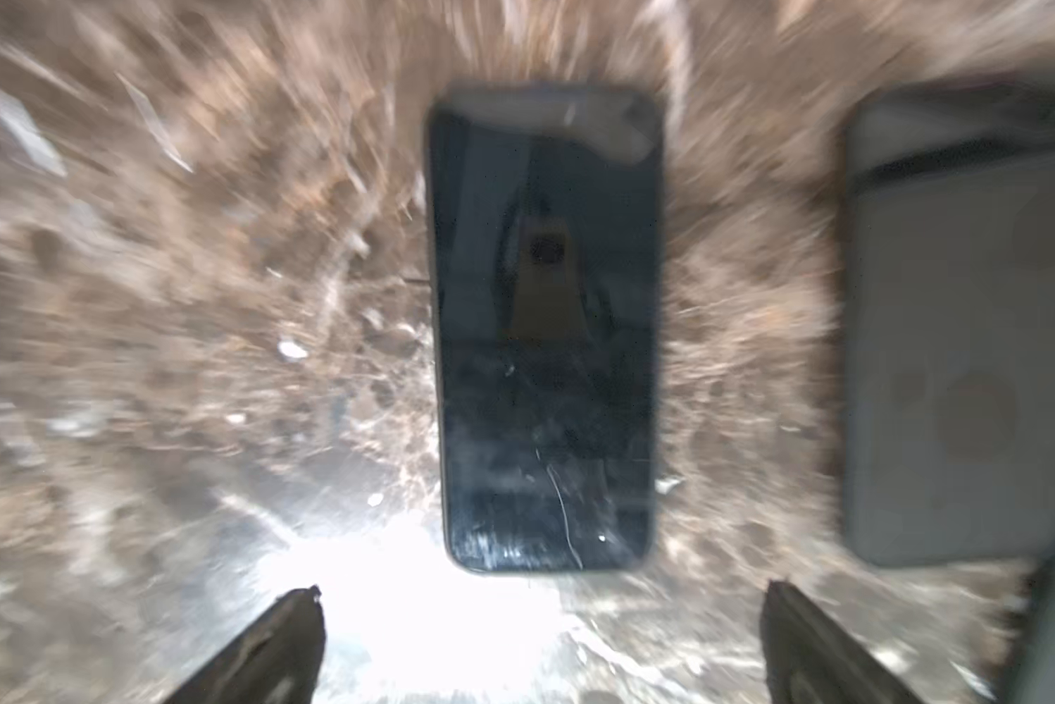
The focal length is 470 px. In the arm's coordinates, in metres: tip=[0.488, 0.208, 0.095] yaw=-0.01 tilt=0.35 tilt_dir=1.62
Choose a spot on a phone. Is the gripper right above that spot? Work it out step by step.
Phone: pixel (546, 332)
Where the gripper would land: (541, 468)
Error right in the picture ≈ 0.002 m
Error up in the picture ≈ 0.045 m
Picture right, in the arm's axes = (cos(yaw), sin(yaw)) = (cos(-0.01), sin(-0.01)) = (1.000, -0.010)
Picture up, in the arm's axes = (-sin(yaw), cos(yaw)) = (0.010, 1.000)
Move = error right × picture right + error up × picture up = 0.002 × (1.000, -0.010) + 0.045 × (0.010, 1.000) = (0.002, 0.045) m
New position = tip + move = (0.488, 0.208) + (0.002, 0.045) = (0.490, 0.253) m
Distance to move = √(0.002² + 0.045²) = 0.045 m
Lined up (within 0.02 m)? 0.045 ≥ 0.02, so no
